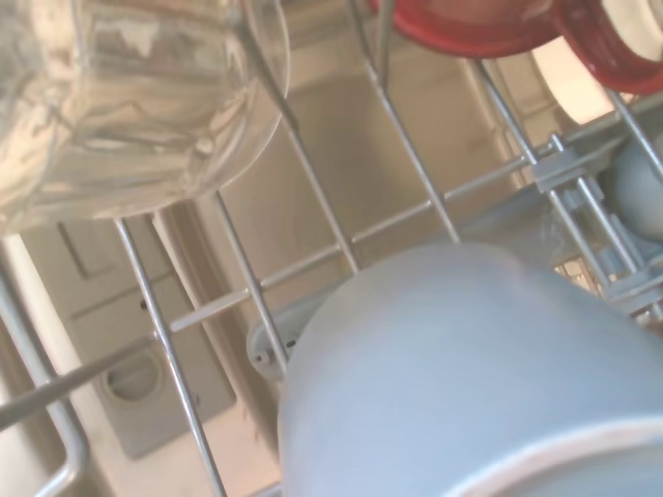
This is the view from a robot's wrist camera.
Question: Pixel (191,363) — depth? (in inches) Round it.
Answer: 17 in

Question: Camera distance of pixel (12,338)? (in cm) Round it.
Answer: 40 cm

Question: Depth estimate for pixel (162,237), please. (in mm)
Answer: 442 mm

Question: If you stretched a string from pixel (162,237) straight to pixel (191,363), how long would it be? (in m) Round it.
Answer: 0.09 m

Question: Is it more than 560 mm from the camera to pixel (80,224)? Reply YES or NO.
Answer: NO

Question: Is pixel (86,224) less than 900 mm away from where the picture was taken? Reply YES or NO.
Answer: YES

